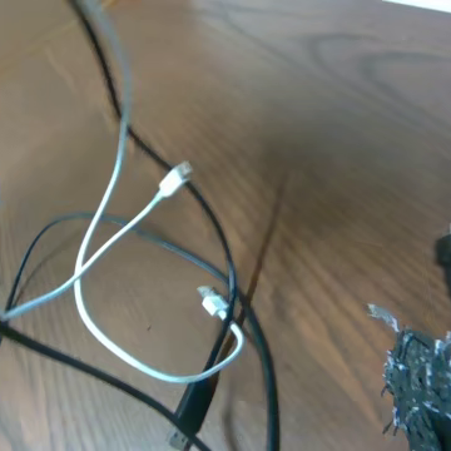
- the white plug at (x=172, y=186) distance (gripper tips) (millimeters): 296
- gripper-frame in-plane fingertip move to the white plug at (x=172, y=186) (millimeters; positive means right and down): -7, 56
